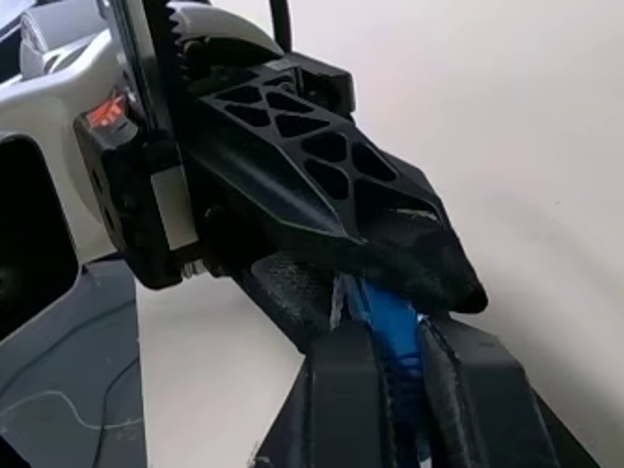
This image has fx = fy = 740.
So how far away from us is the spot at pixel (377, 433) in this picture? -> around 2.6in
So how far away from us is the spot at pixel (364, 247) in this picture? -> around 4.2in
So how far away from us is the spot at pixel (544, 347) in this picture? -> around 8.5in
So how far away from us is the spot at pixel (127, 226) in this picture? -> around 6.5in
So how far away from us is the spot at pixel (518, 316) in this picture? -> around 9.1in
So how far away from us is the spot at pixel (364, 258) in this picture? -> around 4.3in
